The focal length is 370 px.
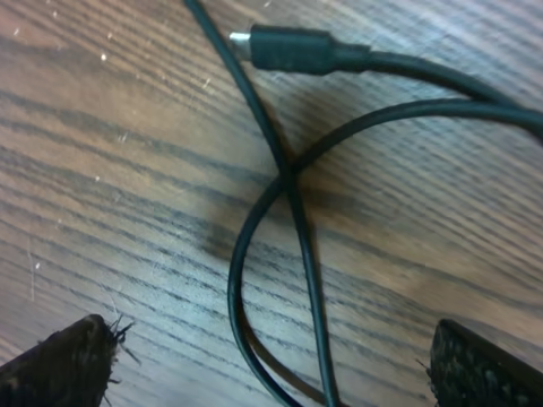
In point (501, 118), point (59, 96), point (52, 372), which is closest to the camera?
point (52, 372)

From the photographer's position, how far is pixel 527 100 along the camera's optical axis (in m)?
0.104

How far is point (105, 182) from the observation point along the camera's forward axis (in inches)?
5.16

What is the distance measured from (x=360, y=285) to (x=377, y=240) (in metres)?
0.017

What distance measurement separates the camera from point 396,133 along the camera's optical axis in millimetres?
112

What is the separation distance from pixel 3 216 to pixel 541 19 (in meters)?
0.190

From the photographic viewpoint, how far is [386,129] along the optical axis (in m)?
0.112

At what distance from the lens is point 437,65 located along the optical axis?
105 millimetres

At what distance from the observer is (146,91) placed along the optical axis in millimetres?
122

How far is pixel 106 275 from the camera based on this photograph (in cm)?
13.9

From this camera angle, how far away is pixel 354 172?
116 millimetres

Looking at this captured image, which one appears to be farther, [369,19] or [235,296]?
[235,296]

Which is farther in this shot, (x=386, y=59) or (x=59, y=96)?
(x=59, y=96)

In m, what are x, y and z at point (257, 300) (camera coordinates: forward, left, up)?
(0.131, 0.005, -0.034)

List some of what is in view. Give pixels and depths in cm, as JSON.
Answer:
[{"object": "table", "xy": [53, 170], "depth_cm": 13.3}]

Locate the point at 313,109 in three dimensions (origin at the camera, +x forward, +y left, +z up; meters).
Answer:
(0.114, -0.013, 0.030)

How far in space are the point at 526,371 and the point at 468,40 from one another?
87mm

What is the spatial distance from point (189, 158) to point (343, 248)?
0.195 feet
